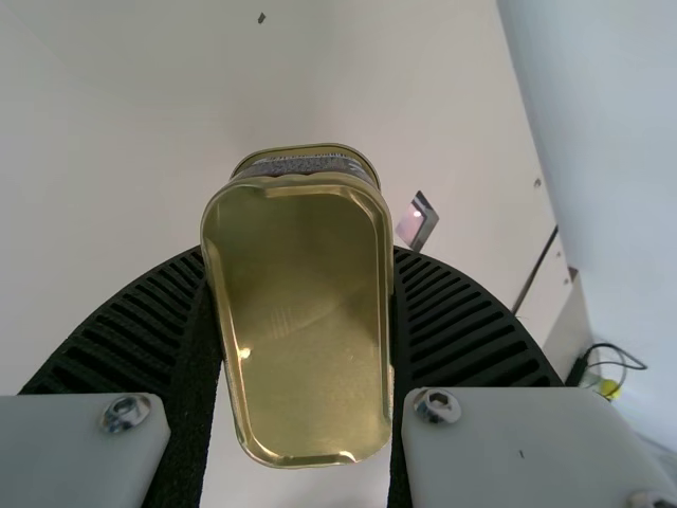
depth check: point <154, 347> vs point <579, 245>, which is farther Point <579, 245> lies farther out.
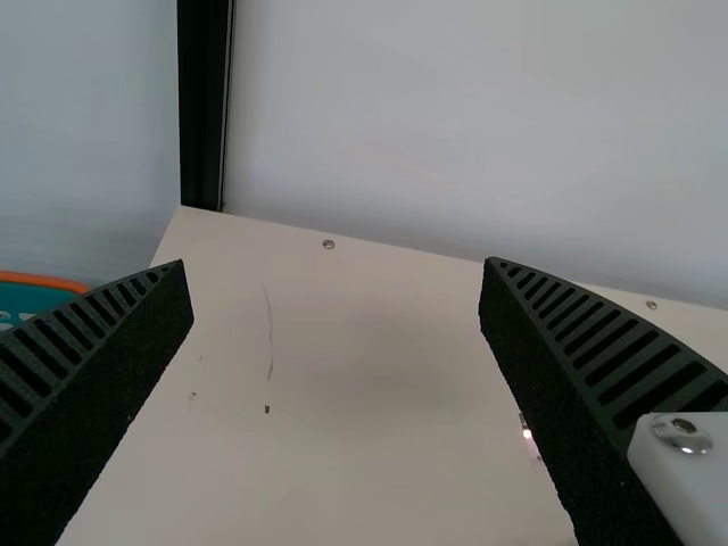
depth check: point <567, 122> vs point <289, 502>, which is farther Point <567, 122> lies farther out.
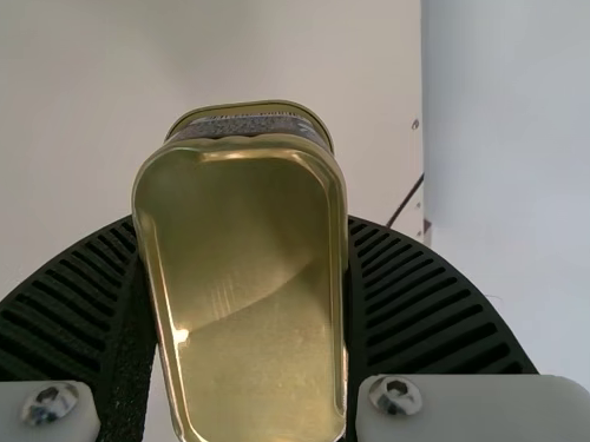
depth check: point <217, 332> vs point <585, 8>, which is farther Point <585, 8> lies farther out.
